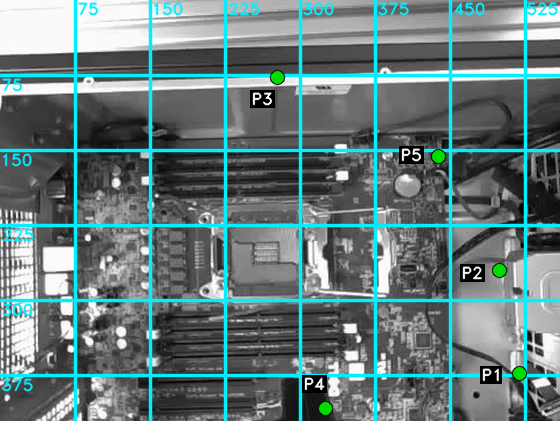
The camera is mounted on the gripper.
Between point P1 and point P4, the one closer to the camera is point P4.
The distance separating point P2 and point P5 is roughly 106 millimeters.
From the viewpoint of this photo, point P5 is 365 millimeters away.
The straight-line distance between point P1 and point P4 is 315 millimeters.
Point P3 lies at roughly 210 millimeters from the camera.
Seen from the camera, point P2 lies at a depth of 372 millimeters.
